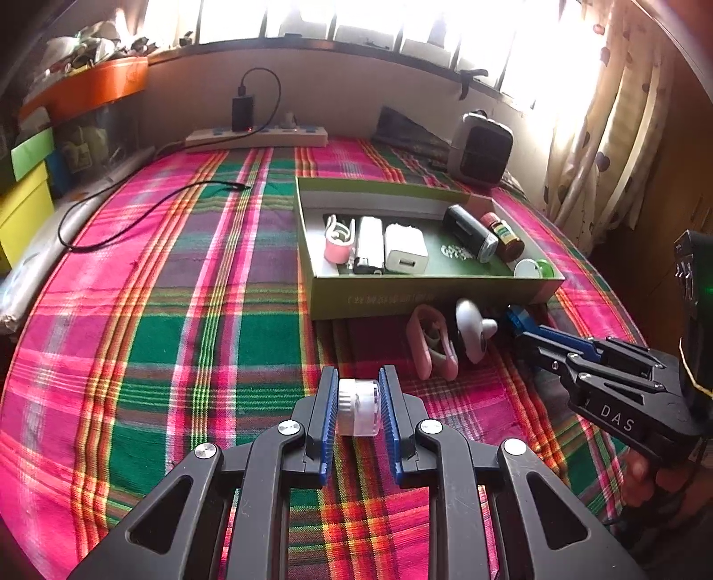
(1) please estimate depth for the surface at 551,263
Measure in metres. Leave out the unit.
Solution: 0.226
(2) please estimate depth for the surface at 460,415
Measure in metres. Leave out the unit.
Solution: 0.142
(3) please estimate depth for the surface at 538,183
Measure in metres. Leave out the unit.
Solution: 0.642
